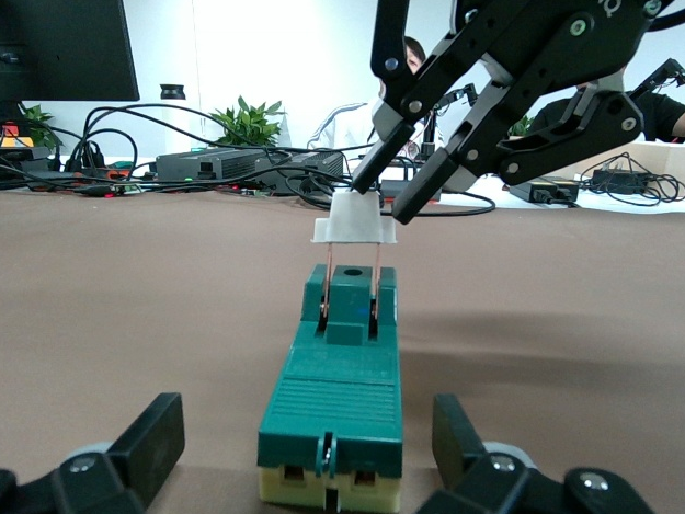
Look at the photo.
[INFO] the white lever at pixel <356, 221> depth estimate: 21.1 centimetres.
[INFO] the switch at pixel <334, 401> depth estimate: 13.9 centimetres.
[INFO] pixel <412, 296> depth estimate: 29.9 centimetres.
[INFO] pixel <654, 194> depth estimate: 77.3 centimetres.
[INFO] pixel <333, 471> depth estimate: 12.2 centimetres.
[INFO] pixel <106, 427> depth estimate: 16.6 centimetres.
